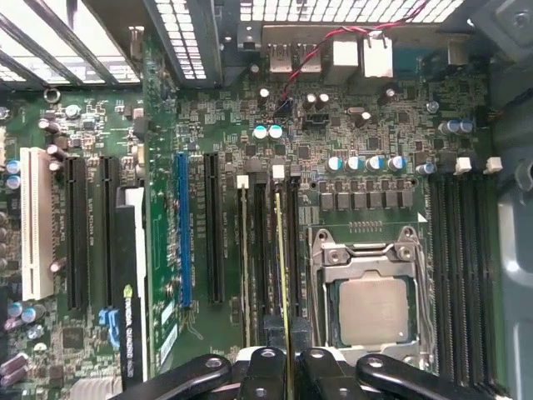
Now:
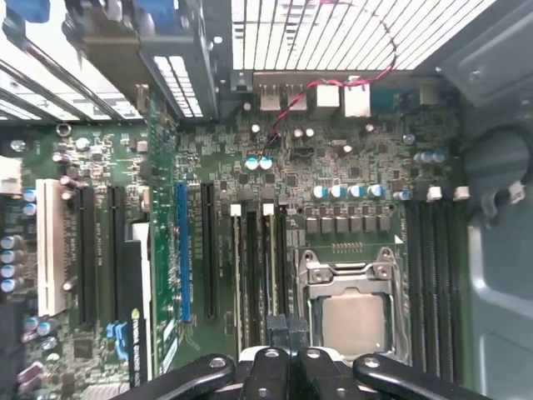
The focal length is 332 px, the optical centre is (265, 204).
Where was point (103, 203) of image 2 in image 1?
[96, 177]
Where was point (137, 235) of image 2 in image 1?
[130, 200]
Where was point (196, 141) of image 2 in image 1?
[198, 108]
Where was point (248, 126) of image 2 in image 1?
[256, 92]
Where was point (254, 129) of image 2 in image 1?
[263, 93]
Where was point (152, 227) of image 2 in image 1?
[148, 190]
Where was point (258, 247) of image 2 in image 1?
[267, 226]
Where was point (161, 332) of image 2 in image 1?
[159, 314]
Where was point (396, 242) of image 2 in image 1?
[420, 220]
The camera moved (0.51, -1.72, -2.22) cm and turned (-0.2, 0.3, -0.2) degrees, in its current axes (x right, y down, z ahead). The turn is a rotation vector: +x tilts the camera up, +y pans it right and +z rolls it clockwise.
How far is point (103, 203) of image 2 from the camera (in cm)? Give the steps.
In image 1: (96, 177)
Lens distortion: small
Without the rotation = (96, 177) rotated by (0.2, -0.3, 0.2) degrees = (94, 175)
Shift in y = 175 - 203 = -28 px
Pixels from centre = 175 - 204 = -29 px
Depth = (focal length * move down - pixels from centre * move ahead) / shift = (332 * (-1.72) - (-29) * (-2.22)) / (-28) = (-571.04 - 64.38) / (-28) = -635.42 / (-28) = 22.7 cm
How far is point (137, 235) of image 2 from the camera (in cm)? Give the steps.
In image 1: (130, 200)
Lens distortion: small
Without the rotation = (130, 200) rotated by (0.2, -0.3, 0.2) degrees = (128, 198)
Shift in y = 198 - 235 = -37 px
Pixels from centre = 198 - 204 = -6 px
Depth = (focal length * move down - pixels from centre * move ahead) / shift = (332 * (-1.72) - (-6) * (-2.22)) / (-37) = (-571.04 - 13.32) / (-37) = -584.36 / (-37) = 15.8 cm
